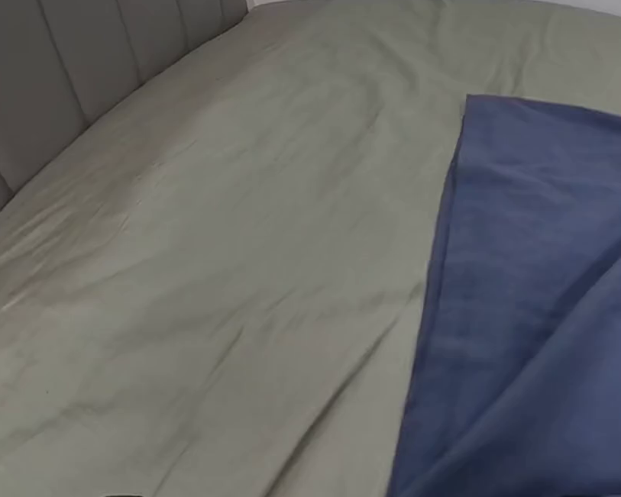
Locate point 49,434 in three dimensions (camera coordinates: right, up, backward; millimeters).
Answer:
(-163, -107, -220)

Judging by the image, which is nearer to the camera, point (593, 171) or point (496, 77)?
point (593, 171)

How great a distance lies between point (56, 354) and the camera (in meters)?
0.27

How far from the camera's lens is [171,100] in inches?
22.65

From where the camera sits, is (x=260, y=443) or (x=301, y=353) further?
(x=301, y=353)

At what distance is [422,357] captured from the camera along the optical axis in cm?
21.9

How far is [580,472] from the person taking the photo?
15.7 cm

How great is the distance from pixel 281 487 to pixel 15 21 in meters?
0.60

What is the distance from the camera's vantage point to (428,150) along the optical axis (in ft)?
1.21

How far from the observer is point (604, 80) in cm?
46.3

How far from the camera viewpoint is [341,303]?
25.7 cm

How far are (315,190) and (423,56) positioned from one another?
0.33 metres

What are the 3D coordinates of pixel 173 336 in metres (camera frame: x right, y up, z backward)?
(-0.087, -0.053, -0.261)

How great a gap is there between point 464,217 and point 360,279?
9.3 centimetres

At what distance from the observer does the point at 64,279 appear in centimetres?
32.7

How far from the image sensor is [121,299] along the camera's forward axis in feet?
0.97

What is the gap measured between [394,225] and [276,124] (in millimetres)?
210

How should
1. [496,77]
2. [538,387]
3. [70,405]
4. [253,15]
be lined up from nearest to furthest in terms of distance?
1. [538,387]
2. [70,405]
3. [496,77]
4. [253,15]

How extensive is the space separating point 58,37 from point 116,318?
1.535 feet

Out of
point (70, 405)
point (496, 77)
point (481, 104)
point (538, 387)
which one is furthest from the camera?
point (496, 77)

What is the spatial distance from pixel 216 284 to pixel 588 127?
15.10 inches

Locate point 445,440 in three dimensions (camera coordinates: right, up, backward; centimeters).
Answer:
(6.3, -8.9, -18.2)

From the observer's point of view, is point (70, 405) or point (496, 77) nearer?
point (70, 405)
